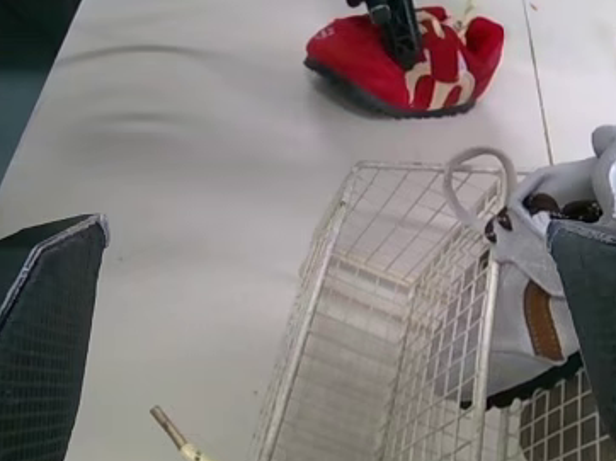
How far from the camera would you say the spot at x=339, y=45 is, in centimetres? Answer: I'd say 43.7 cm.
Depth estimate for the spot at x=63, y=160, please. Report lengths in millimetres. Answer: Around 383 mm.
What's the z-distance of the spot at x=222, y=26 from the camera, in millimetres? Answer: Depth: 480 mm.
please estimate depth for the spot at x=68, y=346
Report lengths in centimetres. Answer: I'd estimate 8.4 cm.
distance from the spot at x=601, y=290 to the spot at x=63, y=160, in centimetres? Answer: Close to 34.7 cm.
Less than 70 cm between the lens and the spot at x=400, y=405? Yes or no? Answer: Yes
